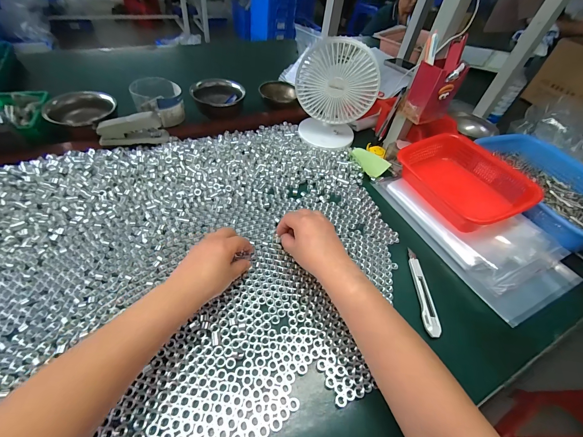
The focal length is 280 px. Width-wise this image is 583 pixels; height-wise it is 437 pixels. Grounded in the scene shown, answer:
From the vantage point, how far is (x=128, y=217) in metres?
0.458

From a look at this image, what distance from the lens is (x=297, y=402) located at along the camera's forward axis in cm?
30.9

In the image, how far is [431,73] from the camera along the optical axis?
0.477 m

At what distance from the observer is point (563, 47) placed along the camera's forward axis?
88.2 cm

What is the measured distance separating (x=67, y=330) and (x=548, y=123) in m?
0.990

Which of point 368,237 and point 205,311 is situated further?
point 368,237

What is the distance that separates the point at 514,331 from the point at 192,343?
44.0cm

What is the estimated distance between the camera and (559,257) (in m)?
0.461

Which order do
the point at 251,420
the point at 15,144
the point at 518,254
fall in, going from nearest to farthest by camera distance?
the point at 251,420, the point at 518,254, the point at 15,144

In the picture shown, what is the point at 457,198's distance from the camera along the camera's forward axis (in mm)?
489

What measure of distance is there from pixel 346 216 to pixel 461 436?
1.100ft

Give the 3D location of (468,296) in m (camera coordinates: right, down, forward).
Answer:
(0.273, 0.121, 0.424)

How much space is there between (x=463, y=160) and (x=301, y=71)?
37.4 cm

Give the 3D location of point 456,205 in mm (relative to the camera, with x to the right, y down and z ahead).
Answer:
(285, -22, 478)

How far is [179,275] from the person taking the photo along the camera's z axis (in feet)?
0.999

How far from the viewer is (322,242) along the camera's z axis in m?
0.357

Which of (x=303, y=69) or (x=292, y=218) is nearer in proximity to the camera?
(x=292, y=218)

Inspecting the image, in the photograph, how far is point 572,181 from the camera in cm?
58.6

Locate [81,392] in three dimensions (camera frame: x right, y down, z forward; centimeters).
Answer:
(-16.3, 13.5, 21.4)

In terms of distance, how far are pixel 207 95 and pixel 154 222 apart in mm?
367

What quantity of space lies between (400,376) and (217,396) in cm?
19.9

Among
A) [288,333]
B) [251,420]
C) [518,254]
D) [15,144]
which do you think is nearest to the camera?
[251,420]
